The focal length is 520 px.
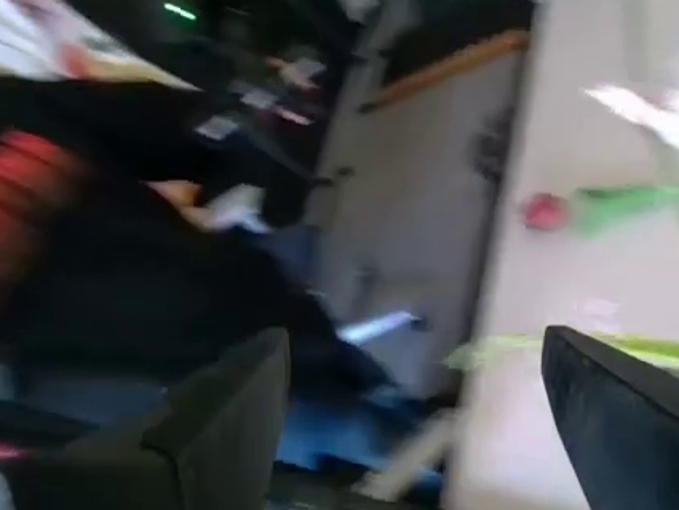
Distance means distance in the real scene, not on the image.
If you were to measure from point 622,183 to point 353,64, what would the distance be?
3.035m

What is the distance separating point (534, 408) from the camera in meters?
0.483

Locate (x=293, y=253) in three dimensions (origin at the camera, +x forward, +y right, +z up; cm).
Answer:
(166.7, -14.5, 0.5)

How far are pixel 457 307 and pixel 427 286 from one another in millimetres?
195

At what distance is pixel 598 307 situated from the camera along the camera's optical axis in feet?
1.576

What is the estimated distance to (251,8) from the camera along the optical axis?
9.241 feet

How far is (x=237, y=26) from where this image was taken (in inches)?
108.10

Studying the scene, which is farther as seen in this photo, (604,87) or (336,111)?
(336,111)

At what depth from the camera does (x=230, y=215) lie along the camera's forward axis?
1782 mm

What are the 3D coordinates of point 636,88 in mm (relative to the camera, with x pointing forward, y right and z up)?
(558, 333, 186)

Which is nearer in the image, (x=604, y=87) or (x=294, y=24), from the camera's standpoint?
(x=604, y=87)

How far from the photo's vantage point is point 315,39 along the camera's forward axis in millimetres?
3135

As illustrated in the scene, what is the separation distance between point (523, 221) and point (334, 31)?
3.003 meters

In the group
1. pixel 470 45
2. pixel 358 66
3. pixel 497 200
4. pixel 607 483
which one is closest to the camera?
pixel 607 483

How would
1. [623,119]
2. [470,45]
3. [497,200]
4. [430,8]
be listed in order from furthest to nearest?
[430,8]
[470,45]
[497,200]
[623,119]

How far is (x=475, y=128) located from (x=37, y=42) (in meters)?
1.710

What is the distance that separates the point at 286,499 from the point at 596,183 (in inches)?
17.38

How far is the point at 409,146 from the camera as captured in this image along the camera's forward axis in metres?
2.452

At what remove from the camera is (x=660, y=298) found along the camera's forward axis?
44.1 cm

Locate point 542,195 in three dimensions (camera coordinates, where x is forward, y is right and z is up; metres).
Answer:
(0.564, 0.227, 0.066)

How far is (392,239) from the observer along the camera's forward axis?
2.255 meters

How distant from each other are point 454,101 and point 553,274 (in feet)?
6.397

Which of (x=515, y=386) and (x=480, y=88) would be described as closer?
(x=515, y=386)
